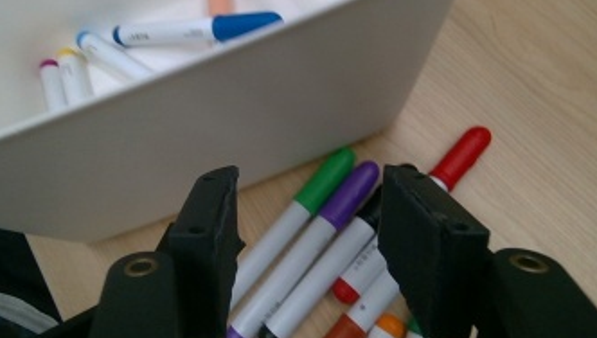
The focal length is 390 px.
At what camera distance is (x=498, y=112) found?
259 millimetres

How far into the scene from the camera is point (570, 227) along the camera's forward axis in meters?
0.234

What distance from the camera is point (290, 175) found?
25.3cm

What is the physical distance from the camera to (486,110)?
0.260 metres

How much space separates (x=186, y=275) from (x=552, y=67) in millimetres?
286

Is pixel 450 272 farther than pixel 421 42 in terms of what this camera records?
No

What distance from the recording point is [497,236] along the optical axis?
0.768 feet

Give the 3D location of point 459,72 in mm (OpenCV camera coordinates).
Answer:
(108, -65, 270)

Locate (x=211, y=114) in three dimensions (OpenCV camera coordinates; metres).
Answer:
(-0.032, -0.020, 0.143)

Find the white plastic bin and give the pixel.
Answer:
[193, 123]

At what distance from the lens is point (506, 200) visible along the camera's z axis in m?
0.241

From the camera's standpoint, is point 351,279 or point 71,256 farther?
point 71,256

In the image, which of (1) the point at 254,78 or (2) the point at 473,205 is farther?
(2) the point at 473,205

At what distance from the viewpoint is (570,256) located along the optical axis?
0.750 feet

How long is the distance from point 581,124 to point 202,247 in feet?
0.884

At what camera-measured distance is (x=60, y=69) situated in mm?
269

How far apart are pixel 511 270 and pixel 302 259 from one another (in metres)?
0.162

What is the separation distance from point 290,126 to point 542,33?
8.22 inches
